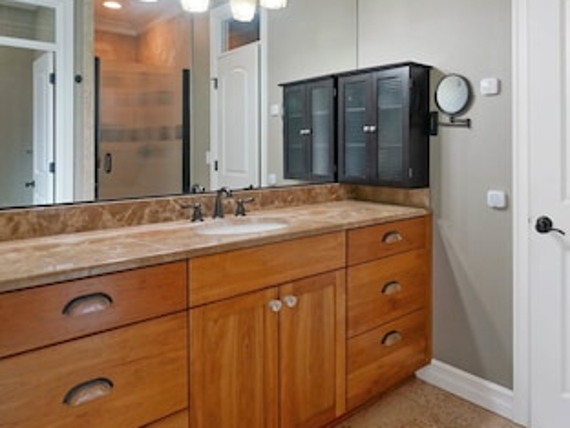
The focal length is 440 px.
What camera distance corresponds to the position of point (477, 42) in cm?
187

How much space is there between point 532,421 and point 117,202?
6.60 ft

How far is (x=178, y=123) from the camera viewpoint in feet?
7.26

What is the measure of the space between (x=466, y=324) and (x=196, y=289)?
1342 mm

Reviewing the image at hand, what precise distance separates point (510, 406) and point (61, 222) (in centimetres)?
205

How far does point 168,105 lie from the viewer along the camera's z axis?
2.18 metres

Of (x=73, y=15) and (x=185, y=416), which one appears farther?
(x=73, y=15)

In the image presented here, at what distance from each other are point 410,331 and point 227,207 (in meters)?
1.11

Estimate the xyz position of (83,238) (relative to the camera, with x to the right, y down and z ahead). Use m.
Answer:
(-0.68, 0.06, 1.84)

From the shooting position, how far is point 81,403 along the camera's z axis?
145 centimetres

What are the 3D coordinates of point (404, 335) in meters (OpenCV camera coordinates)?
(0.62, 0.60, 2.21)

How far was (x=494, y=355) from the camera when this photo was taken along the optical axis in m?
2.02

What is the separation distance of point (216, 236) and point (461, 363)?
1.39 meters

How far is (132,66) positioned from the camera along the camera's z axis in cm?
206

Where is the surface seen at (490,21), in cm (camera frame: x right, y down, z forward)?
(97, -91, 180)

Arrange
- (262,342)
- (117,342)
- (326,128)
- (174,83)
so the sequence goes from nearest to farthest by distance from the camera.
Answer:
(117,342), (262,342), (174,83), (326,128)

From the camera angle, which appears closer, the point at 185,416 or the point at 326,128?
the point at 185,416

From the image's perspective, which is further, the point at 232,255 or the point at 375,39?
the point at 375,39

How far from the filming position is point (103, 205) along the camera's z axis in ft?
6.61

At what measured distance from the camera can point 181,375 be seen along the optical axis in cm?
159

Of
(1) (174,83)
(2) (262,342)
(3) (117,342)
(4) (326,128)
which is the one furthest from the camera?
(4) (326,128)

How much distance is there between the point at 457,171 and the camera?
2067 mm

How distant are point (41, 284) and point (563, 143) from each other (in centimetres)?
182
